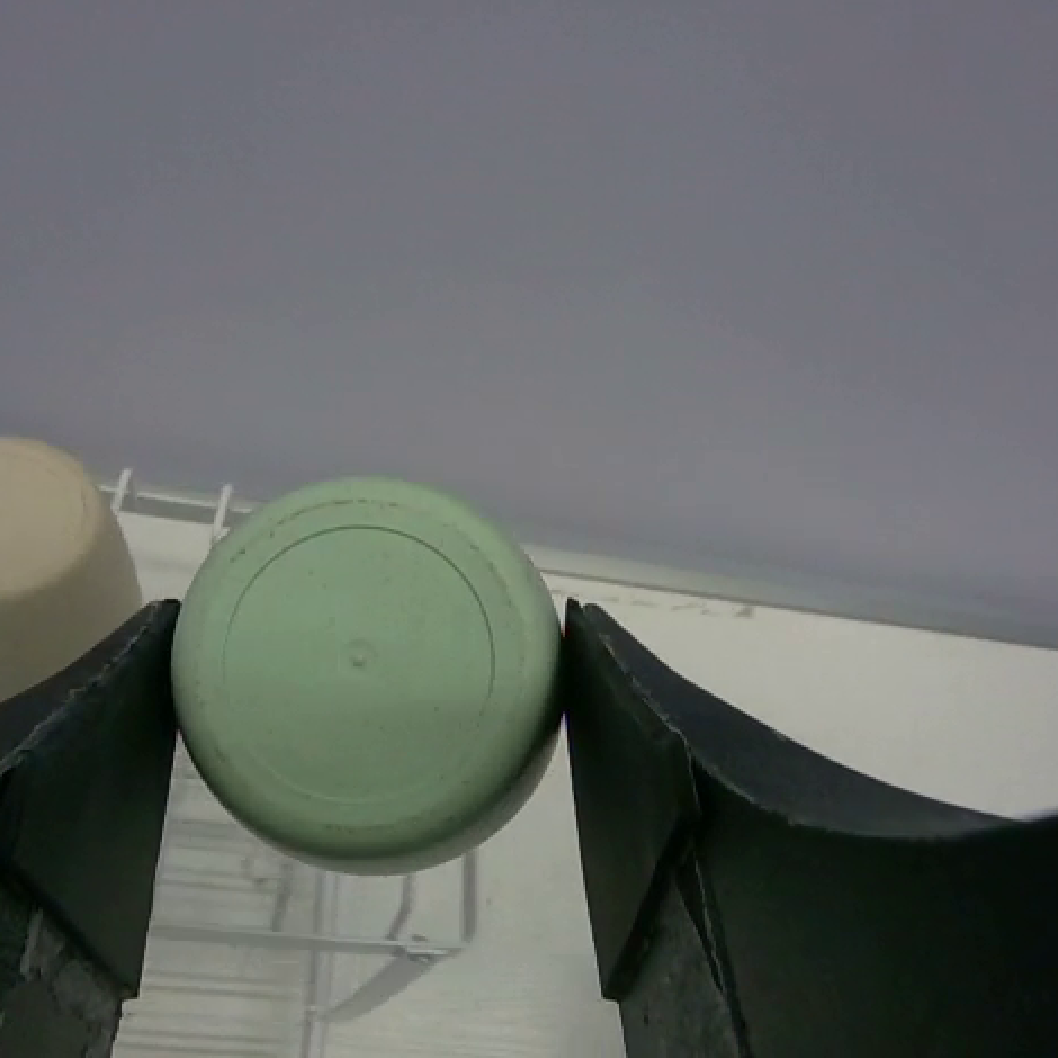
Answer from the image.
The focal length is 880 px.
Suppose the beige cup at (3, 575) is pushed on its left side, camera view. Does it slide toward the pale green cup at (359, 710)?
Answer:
yes
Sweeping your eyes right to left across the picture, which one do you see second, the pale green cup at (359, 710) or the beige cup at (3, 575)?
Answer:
the beige cup
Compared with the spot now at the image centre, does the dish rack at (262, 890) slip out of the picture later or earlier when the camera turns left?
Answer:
later
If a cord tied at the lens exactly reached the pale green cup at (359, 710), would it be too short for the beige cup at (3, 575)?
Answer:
yes
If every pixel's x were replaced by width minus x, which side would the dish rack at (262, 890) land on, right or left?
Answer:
right
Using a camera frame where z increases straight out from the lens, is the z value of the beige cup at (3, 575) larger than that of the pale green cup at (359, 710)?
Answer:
yes
